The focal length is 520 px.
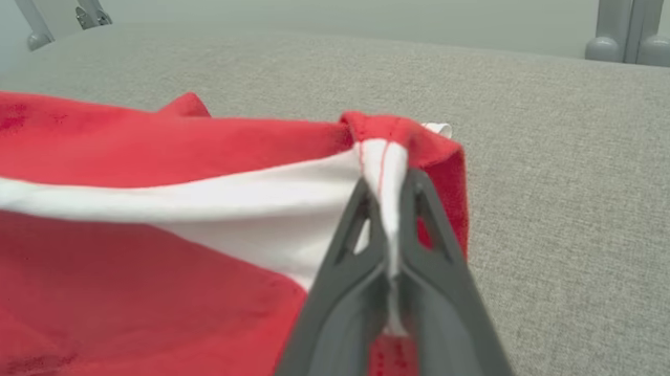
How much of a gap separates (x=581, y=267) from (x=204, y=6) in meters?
0.752

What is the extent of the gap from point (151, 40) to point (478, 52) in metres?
0.299

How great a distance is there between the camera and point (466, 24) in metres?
0.620

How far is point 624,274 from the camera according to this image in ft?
0.635

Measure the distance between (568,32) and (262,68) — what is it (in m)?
0.385

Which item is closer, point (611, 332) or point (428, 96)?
point (611, 332)

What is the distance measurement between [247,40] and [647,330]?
361mm

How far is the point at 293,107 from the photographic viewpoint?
0.334 meters

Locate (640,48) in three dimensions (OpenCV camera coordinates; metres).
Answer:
(0.347, -0.158, 0.547)

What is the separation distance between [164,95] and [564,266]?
11.67 inches

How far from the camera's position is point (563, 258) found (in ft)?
0.671

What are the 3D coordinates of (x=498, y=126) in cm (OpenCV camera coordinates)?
(9.1, -3.4, 27.7)

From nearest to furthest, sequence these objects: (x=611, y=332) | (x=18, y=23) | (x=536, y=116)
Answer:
(x=611, y=332) → (x=536, y=116) → (x=18, y=23)

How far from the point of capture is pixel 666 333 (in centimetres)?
17.5

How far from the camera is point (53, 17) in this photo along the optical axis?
2.969 ft

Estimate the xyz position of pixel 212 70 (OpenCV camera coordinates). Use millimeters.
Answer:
(-94, -91, 398)

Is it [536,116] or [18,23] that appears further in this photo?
[18,23]

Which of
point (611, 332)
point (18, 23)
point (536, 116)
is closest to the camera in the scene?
point (611, 332)

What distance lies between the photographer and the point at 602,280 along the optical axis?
194mm

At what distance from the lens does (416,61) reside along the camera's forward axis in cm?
35.1

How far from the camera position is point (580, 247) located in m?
0.207

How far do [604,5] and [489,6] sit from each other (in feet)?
0.421
